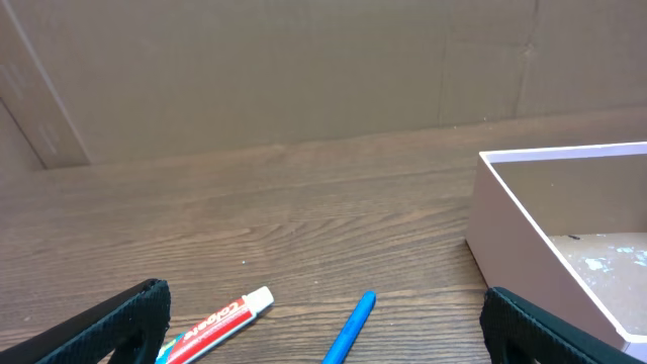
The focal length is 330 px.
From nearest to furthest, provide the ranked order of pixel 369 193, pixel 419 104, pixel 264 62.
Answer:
pixel 369 193 → pixel 264 62 → pixel 419 104

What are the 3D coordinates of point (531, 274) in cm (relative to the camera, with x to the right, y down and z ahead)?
(13.7, 6.1, 21.6)

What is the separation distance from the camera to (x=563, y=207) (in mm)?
321

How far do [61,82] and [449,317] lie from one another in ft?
2.206

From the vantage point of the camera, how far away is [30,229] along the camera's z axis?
458 mm

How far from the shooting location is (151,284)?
0.286 ft

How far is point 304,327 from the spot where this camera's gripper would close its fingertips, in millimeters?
205

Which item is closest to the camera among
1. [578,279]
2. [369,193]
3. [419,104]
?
[578,279]

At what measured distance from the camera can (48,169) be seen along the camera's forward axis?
63.6cm

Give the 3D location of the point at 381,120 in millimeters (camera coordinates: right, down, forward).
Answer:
(104, -114, 604)

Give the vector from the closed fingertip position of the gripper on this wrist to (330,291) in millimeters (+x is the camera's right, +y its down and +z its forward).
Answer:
(6, 69, 215)

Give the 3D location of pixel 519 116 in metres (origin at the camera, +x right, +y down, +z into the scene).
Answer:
(0.365, -0.124, 0.612)

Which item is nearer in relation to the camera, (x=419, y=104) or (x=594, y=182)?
(x=594, y=182)

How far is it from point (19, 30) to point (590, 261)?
2.652 ft

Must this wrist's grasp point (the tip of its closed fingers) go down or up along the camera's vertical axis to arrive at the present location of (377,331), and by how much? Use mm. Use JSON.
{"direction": "down", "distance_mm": 88}

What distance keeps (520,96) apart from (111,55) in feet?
2.306

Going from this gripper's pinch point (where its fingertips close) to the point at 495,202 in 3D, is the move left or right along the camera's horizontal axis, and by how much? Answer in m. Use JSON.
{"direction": "right", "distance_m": 0.140}

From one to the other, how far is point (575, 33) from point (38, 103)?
3.016ft

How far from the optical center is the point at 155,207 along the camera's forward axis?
47.2 cm

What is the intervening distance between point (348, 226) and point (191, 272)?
181mm

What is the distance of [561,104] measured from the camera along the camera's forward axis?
603 mm

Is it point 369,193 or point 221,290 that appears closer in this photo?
point 221,290

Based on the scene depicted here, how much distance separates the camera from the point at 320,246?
36.7cm

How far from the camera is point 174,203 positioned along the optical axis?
0.478 metres

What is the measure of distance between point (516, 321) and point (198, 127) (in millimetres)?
602

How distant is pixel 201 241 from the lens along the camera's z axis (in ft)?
1.298
